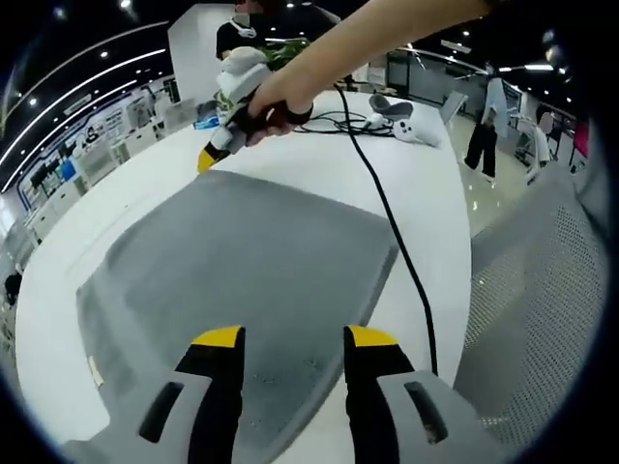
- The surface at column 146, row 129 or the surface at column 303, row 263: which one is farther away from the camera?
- the surface at column 146, row 129
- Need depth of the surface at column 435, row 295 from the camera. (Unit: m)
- 0.164m
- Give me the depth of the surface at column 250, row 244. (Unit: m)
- 0.227m
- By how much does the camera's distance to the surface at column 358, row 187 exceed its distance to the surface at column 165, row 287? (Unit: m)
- 0.110m
